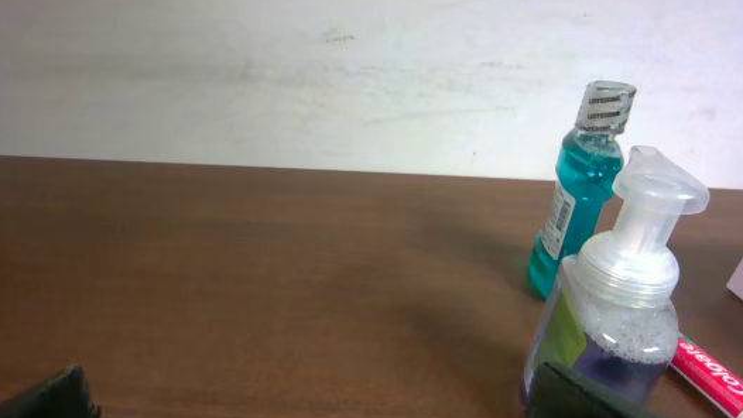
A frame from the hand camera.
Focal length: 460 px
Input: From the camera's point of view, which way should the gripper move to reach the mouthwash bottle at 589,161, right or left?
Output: right
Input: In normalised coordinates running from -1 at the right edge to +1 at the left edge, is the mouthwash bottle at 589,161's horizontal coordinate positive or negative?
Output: negative
